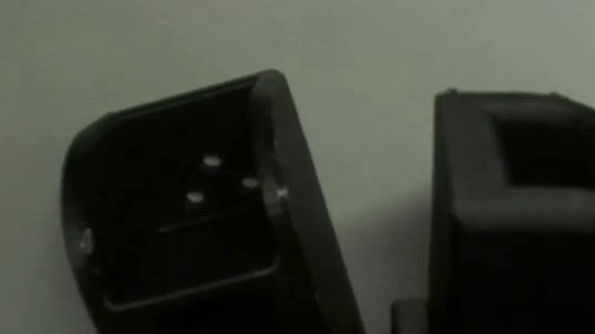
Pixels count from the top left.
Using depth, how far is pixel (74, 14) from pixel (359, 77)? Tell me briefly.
Around 7 cm.
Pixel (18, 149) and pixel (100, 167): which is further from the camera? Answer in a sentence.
Pixel (18, 149) is further away.
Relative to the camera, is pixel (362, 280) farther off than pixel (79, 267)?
Yep.
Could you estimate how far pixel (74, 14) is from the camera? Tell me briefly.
Approximately 19 cm.
